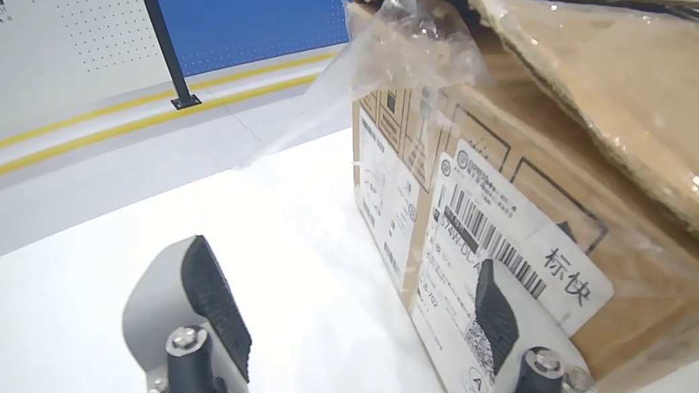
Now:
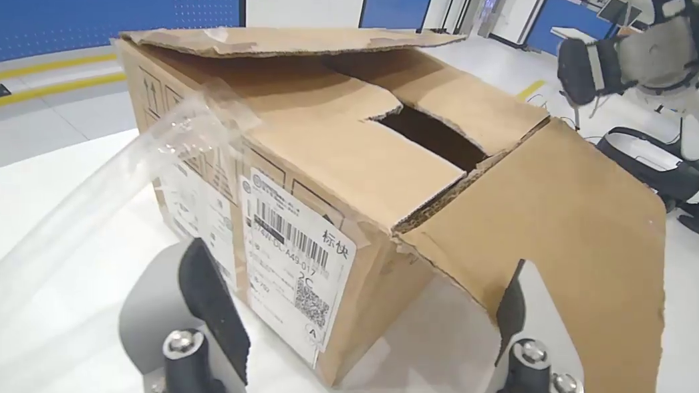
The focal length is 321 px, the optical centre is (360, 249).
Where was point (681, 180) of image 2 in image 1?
out of view
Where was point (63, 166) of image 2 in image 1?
[274, 171]
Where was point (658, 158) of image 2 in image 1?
out of view
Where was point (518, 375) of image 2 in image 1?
on the gripper
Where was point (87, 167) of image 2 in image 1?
[295, 172]
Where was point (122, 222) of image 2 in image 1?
[335, 234]
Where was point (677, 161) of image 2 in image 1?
out of view
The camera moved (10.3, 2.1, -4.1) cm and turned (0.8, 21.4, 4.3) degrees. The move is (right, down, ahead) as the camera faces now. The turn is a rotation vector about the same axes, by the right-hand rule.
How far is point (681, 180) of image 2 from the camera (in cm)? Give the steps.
In image 1: out of view, so can't triangulate
Depth ~ 201.7 cm
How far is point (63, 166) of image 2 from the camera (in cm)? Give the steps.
In image 1: (274, 171)
Lens distortion: too large to triangulate
Depth ~ 32.8 cm
